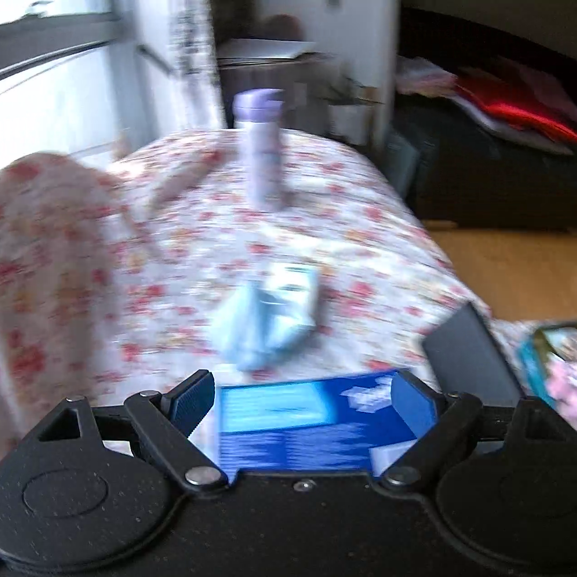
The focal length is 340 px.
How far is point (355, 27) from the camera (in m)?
0.851
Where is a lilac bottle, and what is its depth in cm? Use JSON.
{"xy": [257, 109], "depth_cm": 38.1}
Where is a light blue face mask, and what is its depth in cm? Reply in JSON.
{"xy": [269, 317], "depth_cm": 29.9}
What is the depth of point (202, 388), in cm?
12.2
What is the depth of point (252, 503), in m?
0.053
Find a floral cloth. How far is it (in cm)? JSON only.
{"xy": [80, 280], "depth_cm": 33.7}
